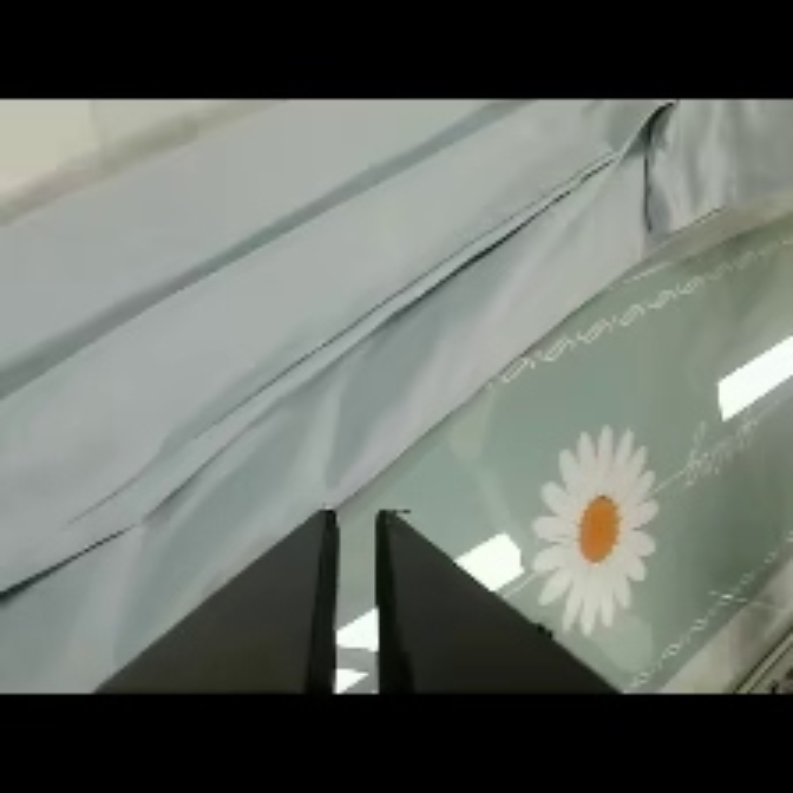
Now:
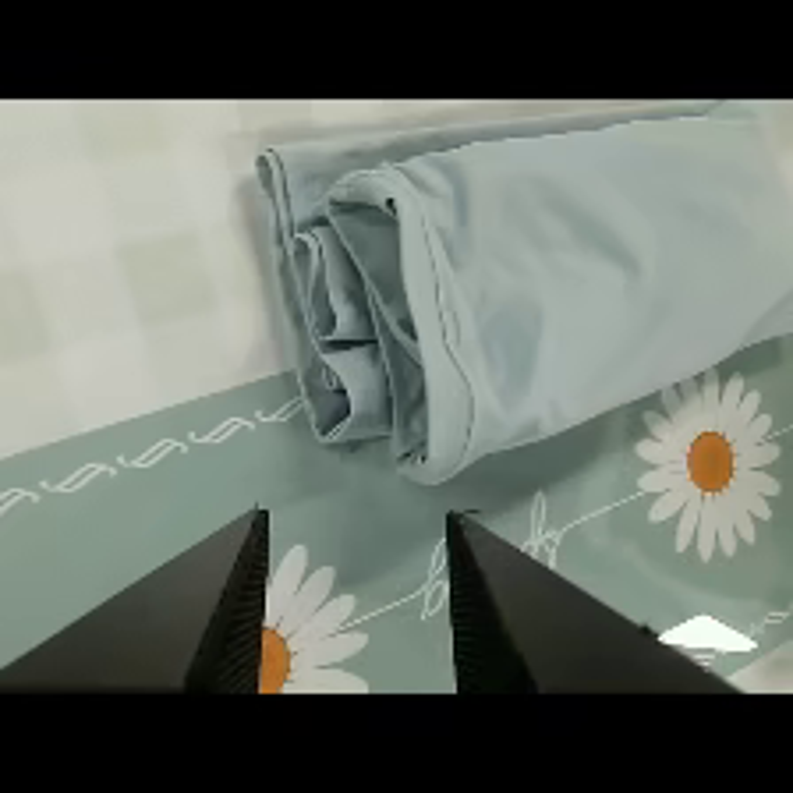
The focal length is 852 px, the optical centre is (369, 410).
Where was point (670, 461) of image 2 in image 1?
[568, 536]
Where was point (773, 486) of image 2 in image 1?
[654, 546]
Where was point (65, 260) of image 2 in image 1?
out of view
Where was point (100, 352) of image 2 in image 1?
out of view
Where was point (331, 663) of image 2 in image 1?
out of view
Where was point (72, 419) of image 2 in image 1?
out of view
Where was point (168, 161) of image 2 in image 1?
out of view
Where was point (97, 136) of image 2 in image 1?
out of view
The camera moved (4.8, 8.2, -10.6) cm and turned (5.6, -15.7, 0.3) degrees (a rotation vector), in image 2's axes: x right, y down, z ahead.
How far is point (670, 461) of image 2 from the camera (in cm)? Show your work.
Same point in image 1: (568, 536)
Lens distortion: small
Corrected for the turn = (568, 536) rotated by (-5.6, 15.7, -0.3) degrees = (847, 641)
Parallax in y = 641 - 461 = 180 px
Pixels from centre = 641 - 410 = 231 px
Depth = (focal length * move down - pixels from centre * move ahead) / parallax = (852 * 8.2 - 231 * (-10.6)) / 180 = (6986.4 - (-2448.6)) / 180 = 9435 / 180 = 52.4 cm
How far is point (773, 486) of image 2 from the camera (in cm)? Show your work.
Same point in image 1: (654, 546)
Lens distortion: small
Corrected for the turn = (654, 546) rotated by (-5.6, 15.7, -0.3) degrees = (960, 658)
Parallax in x = 960 - 773 = 187 px
Pixels from centre = 960 - 369 = 591 px
Depth = (focal length * move right - pixels from centre * move ahead) / parallax = (852 * 4.8 - 591 * (-10.6)) / 187 = (4089.6 - (-6264.6)) / 187 = 10354.2 / 187 = 55.4 cm
